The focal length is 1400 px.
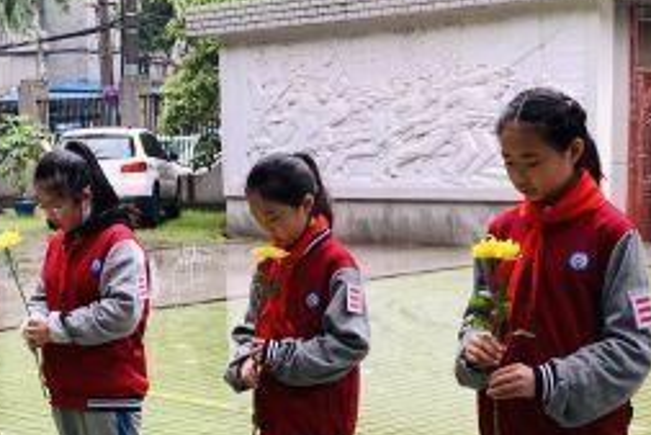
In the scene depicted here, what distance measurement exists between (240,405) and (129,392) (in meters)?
3.24

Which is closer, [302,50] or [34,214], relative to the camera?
[302,50]

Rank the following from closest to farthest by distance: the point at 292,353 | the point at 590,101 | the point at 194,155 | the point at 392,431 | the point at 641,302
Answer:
the point at 641,302
the point at 292,353
the point at 392,431
the point at 590,101
the point at 194,155

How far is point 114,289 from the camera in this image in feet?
14.0

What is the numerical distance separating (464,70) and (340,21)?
1.70m

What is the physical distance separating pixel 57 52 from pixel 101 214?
39564 millimetres

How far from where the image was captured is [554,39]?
1420cm

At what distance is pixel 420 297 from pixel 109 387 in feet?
24.4

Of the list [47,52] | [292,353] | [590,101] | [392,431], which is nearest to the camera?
[292,353]

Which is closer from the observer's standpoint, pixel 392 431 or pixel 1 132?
pixel 392 431

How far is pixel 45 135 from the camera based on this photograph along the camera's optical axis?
72.1 ft

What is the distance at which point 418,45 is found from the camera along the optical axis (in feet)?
50.4

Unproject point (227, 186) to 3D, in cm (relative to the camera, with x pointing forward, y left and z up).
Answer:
(1768, 124, 39)

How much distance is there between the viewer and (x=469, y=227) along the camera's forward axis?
49.3ft

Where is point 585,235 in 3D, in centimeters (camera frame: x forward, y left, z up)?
(310, -57, -4)

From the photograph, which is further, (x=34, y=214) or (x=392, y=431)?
(x=34, y=214)

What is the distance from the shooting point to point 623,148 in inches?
551

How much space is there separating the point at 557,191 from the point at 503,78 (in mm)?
11653

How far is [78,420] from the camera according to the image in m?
4.39

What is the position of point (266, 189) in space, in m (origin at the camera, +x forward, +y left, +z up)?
(3.70, 0.16, 0.07)

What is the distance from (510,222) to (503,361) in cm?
34

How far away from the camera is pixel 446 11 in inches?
586

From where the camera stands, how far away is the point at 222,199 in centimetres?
2036
